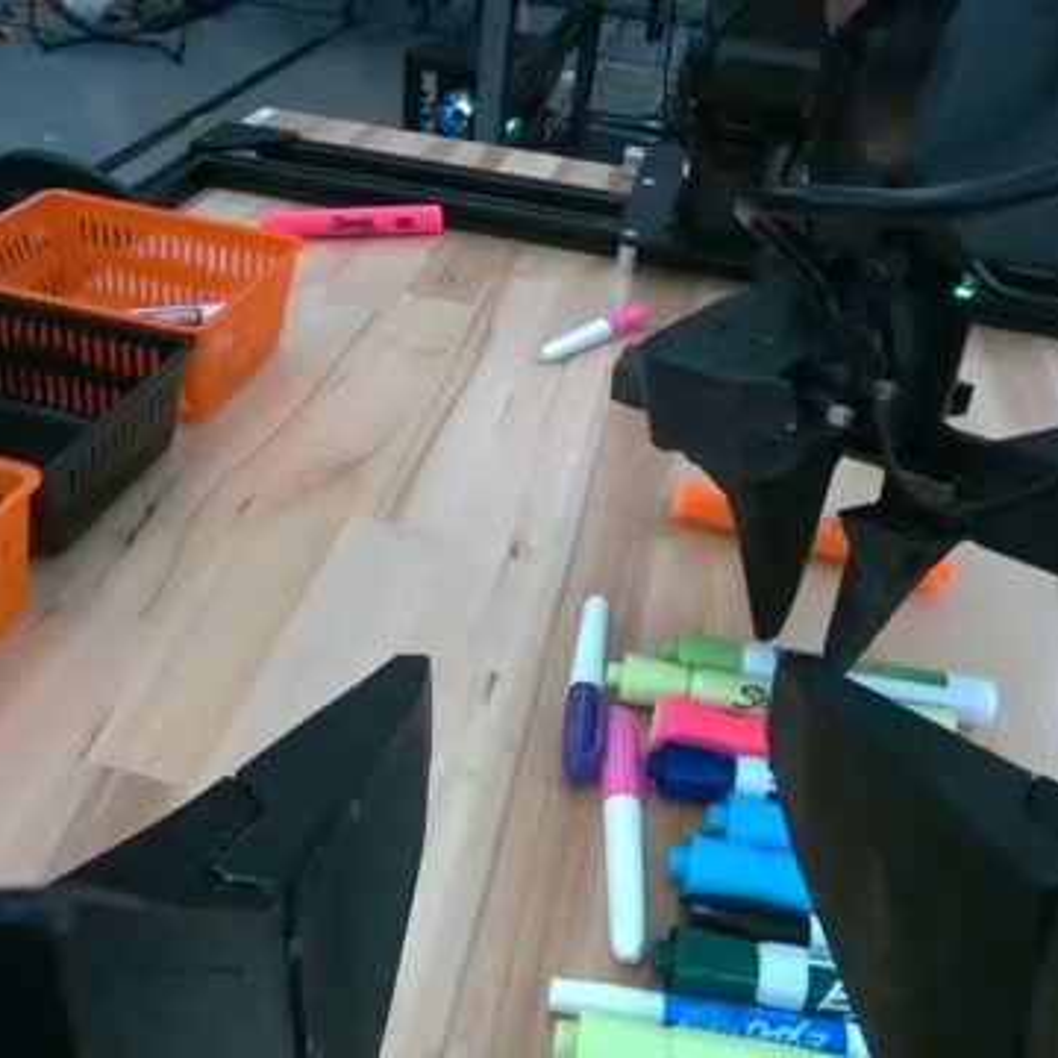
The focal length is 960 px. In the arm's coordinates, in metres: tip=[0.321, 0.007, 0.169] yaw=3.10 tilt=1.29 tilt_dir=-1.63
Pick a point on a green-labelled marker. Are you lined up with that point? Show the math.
Green-labelled marker: at (712, 968)
Going straight down, the gripper lands: below the image
Offset right in the image ≈ 0.051 m
Offset up in the image ≈ 0.062 m
Image right, in the arm's axes = (cos(yaw), sin(yaw)) = (cos(3.10), sin(3.10)) = (-0.999, 0.042)
Image up, in the arm's axes = (-sin(yaw), cos(yaw)) = (-0.042, -0.999)
Move = offset right × image right + offset up × image up = 0.051 × (-0.999, 0.042) + 0.062 × (-0.042, -0.999) = (-0.054, -0.060) m
Target = tip + move = (0.321, 0.007) + (-0.054, -0.060) = (0.267, -0.053) m
Distance to move = √((-0.054)² + (-0.060)²) = 0.081 m
Lined up (within 0.02 m)? 0.081 ≥ 0.02, so no
